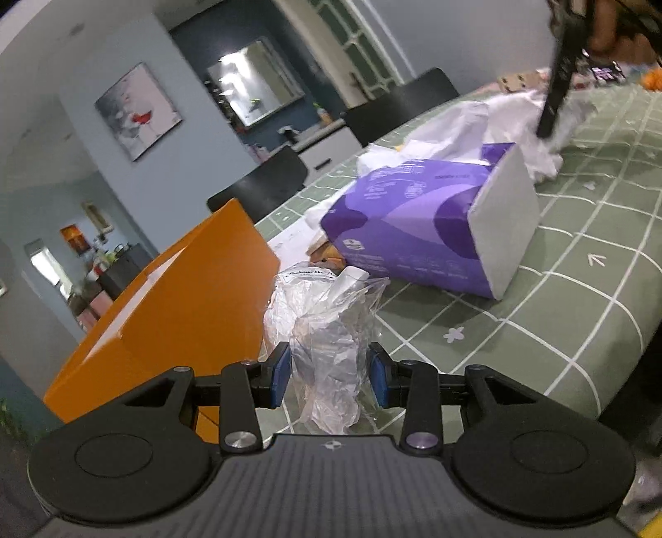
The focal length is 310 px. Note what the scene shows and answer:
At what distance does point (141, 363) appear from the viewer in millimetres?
161

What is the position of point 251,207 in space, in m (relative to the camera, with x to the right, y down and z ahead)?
(-0.302, -0.250, 1.107)

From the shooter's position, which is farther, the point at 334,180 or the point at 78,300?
the point at 78,300

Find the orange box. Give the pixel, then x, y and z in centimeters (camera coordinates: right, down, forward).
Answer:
(173, 306), at (-12.0, 2.4, 21.1)

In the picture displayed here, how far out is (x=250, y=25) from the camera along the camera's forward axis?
1.91 metres

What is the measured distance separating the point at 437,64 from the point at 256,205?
0.97 m

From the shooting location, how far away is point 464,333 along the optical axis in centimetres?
16.9

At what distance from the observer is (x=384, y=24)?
1080 mm

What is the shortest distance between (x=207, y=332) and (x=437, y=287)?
0.18 meters

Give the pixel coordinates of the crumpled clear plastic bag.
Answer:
(327,323)

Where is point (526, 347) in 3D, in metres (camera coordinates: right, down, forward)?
(0.101, 0.038, 0.135)

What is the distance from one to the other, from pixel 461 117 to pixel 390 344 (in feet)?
0.52

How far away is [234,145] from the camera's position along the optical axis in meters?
1.85

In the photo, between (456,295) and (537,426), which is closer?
(537,426)

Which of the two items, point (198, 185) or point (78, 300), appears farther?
point (78, 300)

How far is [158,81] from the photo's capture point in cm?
150.5

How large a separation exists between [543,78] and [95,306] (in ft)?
10.99

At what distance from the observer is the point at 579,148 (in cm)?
24.0

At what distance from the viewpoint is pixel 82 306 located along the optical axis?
2173mm
